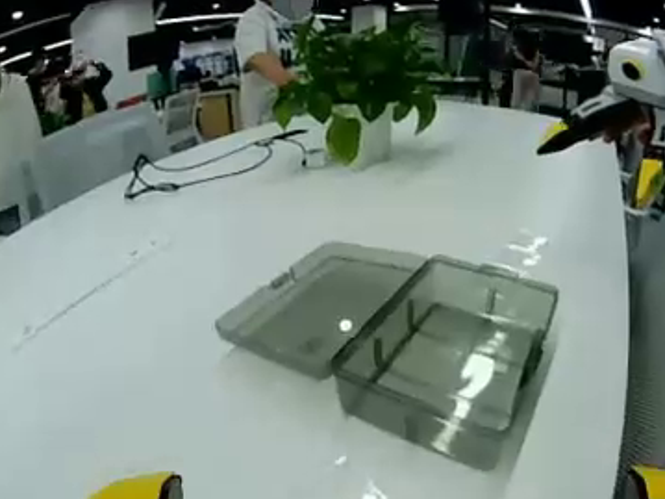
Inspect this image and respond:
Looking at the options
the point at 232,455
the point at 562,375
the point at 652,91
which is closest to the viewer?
the point at 232,455

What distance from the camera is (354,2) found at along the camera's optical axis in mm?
4713

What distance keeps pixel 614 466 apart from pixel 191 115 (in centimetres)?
322.4

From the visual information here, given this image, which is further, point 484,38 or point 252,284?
point 484,38

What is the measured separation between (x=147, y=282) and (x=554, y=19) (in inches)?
219.43

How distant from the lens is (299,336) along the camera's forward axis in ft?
0.928

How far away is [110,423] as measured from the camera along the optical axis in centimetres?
24.9

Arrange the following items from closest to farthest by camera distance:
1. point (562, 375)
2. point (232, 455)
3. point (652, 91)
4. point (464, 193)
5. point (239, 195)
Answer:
point (232, 455), point (562, 375), point (652, 91), point (464, 193), point (239, 195)

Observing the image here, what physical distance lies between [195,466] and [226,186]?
585 mm

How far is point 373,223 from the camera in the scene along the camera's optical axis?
1.694 ft

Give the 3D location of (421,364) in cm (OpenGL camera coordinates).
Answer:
(6.6, -8.6, -27.9)

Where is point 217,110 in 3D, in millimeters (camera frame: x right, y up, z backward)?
(-1364, 1623, -4215)

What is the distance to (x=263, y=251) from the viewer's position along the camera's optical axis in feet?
1.546

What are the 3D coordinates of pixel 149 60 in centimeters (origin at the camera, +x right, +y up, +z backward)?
(-178.9, 181.9, -310.8)

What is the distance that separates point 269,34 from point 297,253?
1.346 m

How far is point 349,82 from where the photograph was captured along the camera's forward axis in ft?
2.194

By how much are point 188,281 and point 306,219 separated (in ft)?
0.623

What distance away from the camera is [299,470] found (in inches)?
8.25

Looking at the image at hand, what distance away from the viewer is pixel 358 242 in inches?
18.45

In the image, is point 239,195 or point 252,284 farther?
point 239,195

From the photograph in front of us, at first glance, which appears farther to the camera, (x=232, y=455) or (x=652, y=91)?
(x=652, y=91)

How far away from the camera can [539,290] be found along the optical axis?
0.910ft

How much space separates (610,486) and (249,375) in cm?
27.0
